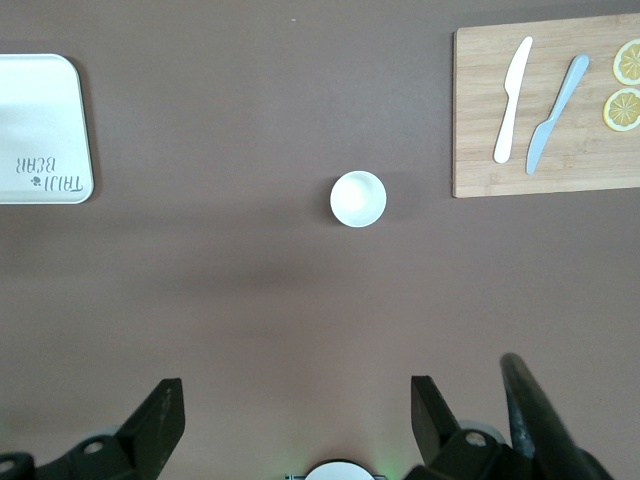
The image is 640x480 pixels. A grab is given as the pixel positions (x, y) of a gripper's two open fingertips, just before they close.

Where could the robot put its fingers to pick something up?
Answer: [[330, 210], [383, 180]]

